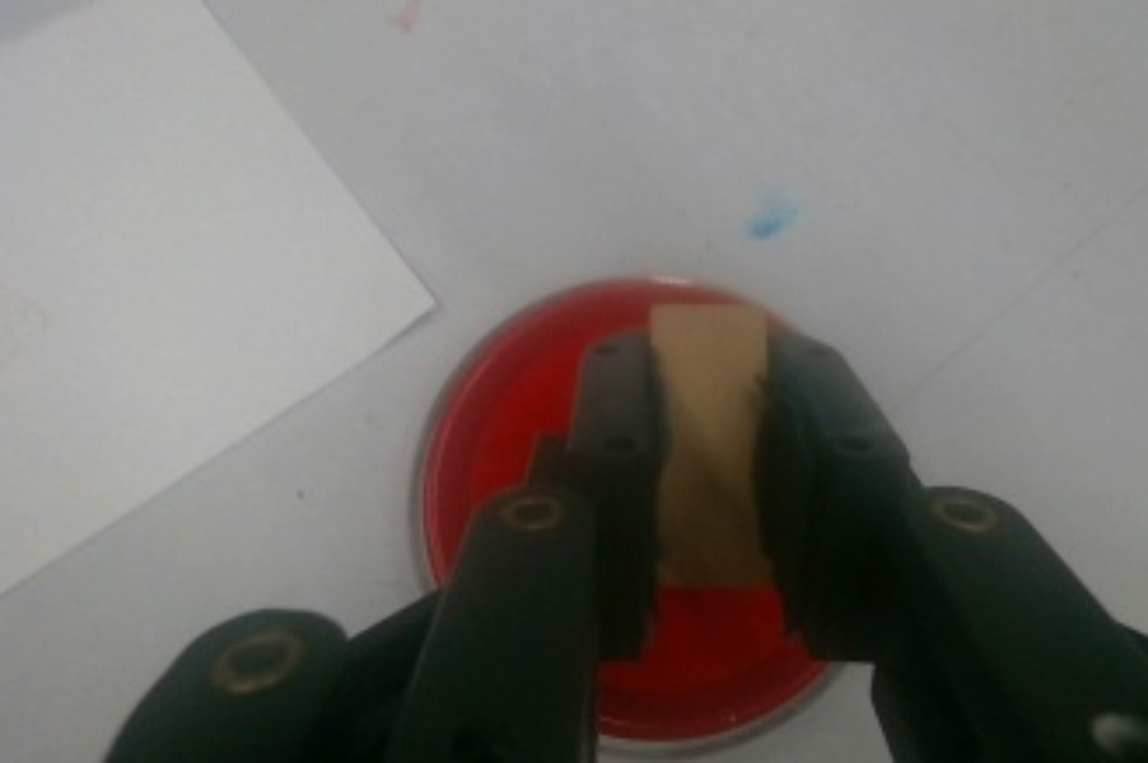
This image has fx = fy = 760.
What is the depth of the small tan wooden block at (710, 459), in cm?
9.8
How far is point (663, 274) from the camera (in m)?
0.155
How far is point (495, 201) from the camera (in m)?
0.158
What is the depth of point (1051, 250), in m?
0.166
